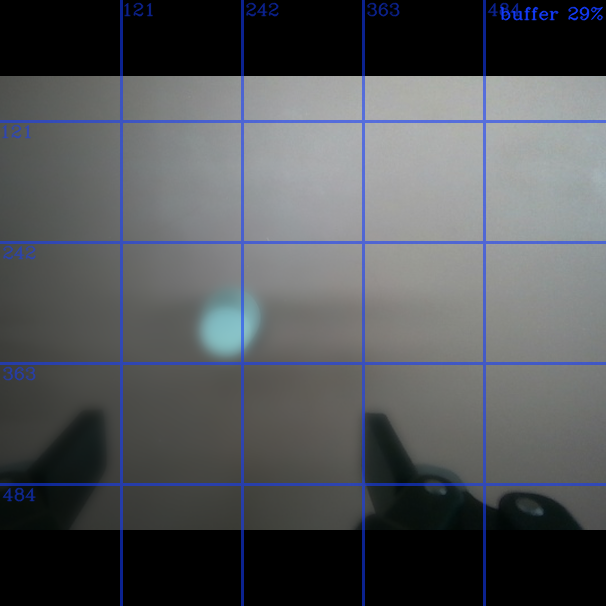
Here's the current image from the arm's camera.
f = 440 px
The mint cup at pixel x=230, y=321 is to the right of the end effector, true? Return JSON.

{"answer": false}

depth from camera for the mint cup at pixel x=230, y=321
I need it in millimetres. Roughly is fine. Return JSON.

{"answer_mm": 470}

